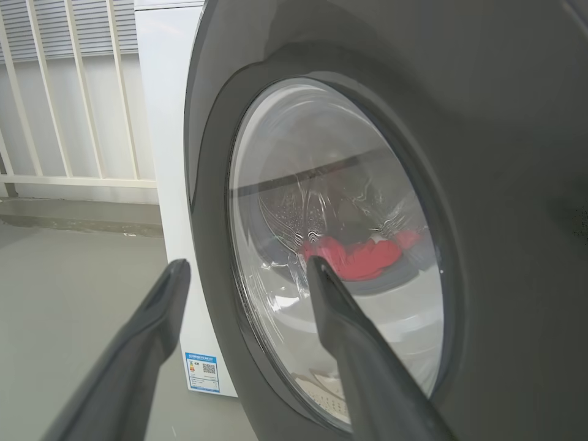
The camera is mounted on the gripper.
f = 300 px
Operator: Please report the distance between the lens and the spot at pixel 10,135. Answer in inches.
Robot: roughly 51.9 in
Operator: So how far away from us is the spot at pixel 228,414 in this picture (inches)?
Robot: roughly 24.4 in
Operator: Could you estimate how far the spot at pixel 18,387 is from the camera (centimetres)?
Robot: roughly 61.4 cm
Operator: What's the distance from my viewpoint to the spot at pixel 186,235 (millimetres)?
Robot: roughly 479 mm
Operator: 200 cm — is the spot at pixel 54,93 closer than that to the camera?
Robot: yes
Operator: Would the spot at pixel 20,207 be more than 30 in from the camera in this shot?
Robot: yes
